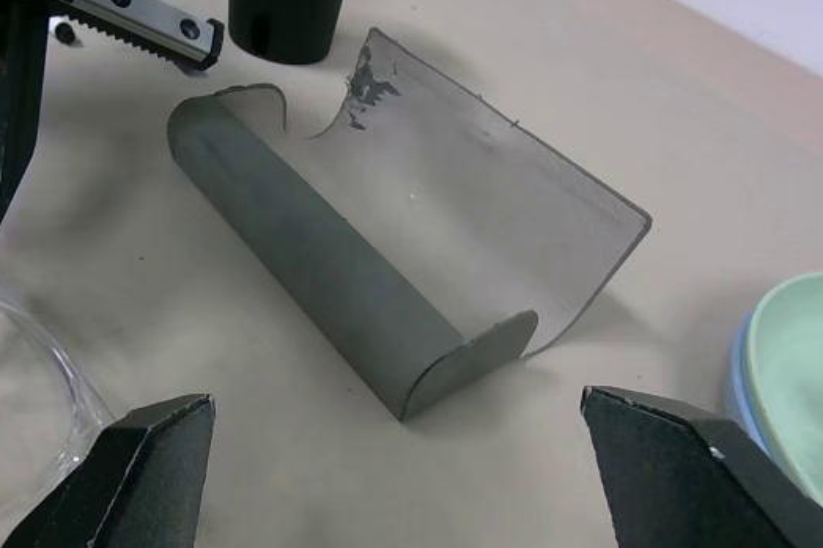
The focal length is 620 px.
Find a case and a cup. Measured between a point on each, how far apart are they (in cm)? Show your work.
Case: pixel (375, 284), depth ≈ 18.2 cm
Cup: pixel (288, 10), depth ≈ 28.2 cm
Offset across the image ≈ 13.9 cm
Depth offset = 28.2 - 18.2 = 10.0 cm
Straight-line distance = √(offset across the image² + depth offset²) = √(13.9² + 10.0²) = 17.1 cm
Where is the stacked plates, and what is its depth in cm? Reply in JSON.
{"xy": [792, 389], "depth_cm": 21.8}
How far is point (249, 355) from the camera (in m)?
0.184
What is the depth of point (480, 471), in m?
0.172
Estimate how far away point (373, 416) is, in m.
0.178
